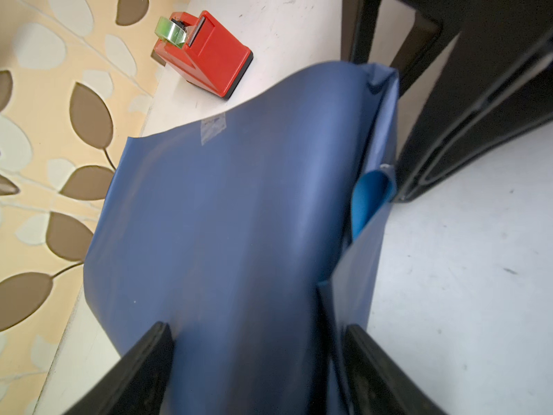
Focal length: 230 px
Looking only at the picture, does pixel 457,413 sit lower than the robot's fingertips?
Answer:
yes
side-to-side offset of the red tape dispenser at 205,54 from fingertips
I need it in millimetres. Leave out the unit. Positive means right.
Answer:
-55
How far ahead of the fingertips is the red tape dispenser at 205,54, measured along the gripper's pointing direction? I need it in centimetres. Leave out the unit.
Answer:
23.4
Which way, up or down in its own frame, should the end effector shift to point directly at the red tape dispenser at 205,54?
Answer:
up
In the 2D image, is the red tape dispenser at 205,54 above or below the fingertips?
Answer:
above
